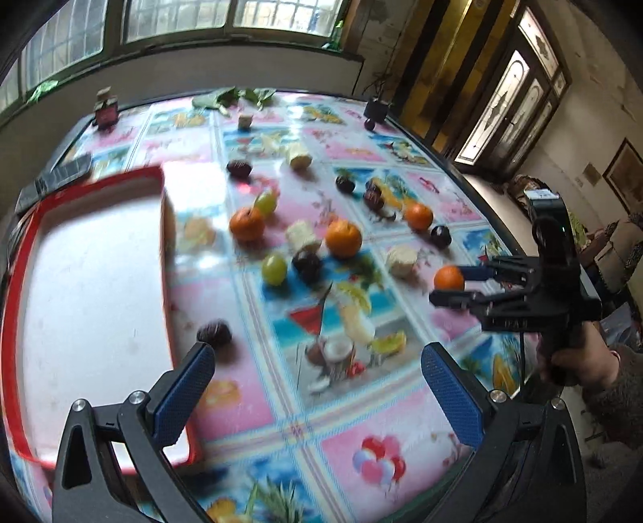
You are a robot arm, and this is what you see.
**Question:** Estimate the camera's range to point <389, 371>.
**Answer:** 18.6 centimeters.

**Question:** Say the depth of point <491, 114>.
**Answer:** 178.9 centimeters.

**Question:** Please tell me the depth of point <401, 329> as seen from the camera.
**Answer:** 21.4 centimeters.

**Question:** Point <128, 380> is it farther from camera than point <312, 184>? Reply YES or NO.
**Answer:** NO.

